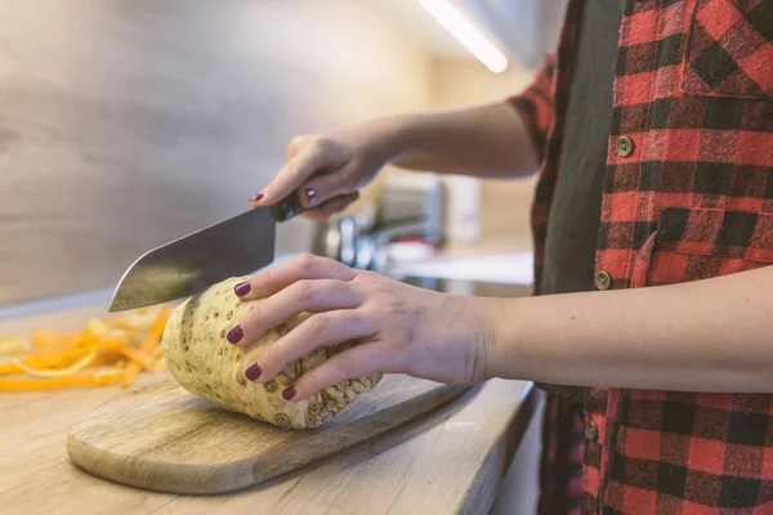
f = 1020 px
- gripper opening for the knife: 5 centimeters
- the wooden cutting board observed depth: 79 centimeters
